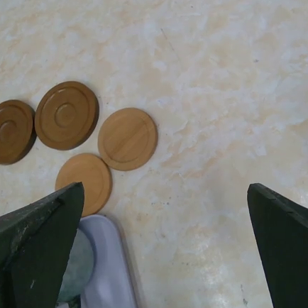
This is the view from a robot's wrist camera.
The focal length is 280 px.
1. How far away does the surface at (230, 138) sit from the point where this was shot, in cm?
34.5 centimetres.
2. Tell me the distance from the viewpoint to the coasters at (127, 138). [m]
0.390 metres.
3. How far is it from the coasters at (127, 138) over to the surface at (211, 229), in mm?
164 millimetres.
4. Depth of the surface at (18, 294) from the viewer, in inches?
3.5 inches.
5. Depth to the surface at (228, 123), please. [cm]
35.0 centimetres.
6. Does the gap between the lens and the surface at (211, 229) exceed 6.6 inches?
Yep.
